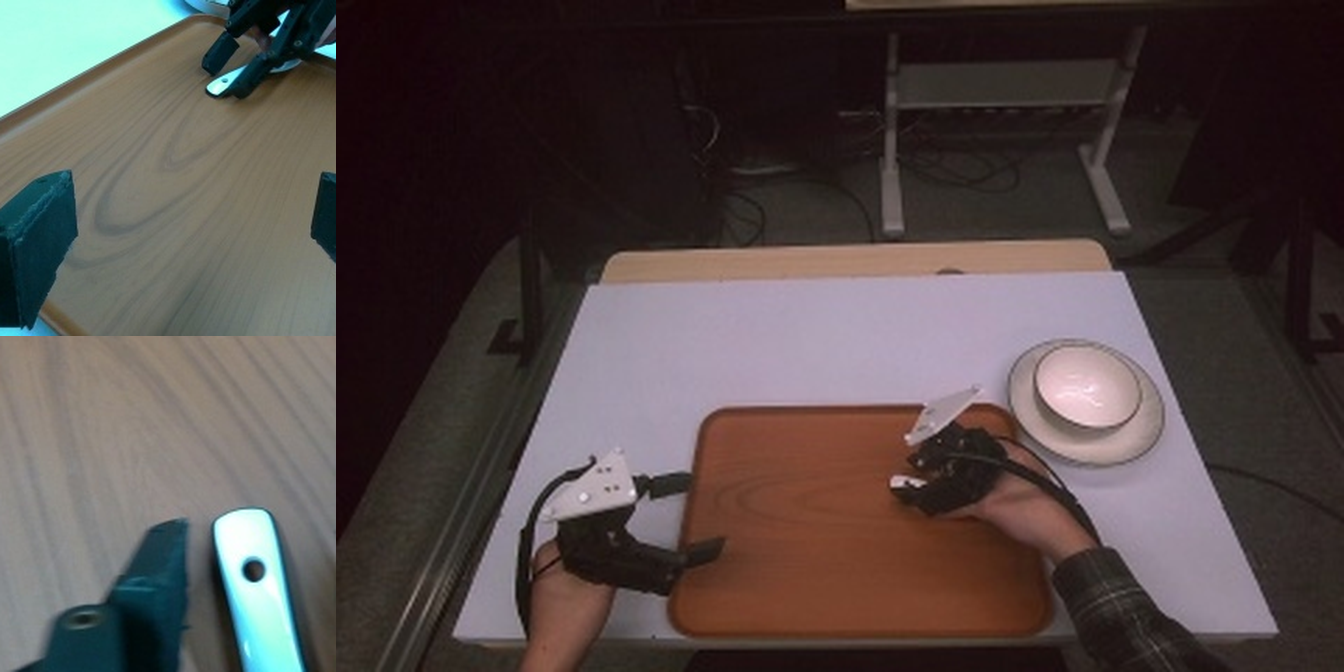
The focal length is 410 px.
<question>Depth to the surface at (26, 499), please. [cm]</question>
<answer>13.0 centimeters</answer>
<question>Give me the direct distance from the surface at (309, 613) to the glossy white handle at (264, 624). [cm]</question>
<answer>1.7 centimeters</answer>
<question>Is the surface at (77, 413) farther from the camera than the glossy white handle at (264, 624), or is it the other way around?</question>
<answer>the surface at (77, 413)</answer>
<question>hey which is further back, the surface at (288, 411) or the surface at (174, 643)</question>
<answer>the surface at (288, 411)</answer>
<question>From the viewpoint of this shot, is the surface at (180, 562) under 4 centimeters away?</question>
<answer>nope</answer>
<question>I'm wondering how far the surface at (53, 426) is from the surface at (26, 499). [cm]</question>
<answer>2.6 centimeters</answer>
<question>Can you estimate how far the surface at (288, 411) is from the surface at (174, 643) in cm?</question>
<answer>8.4 centimeters</answer>
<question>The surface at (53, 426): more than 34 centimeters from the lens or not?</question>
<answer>nope</answer>
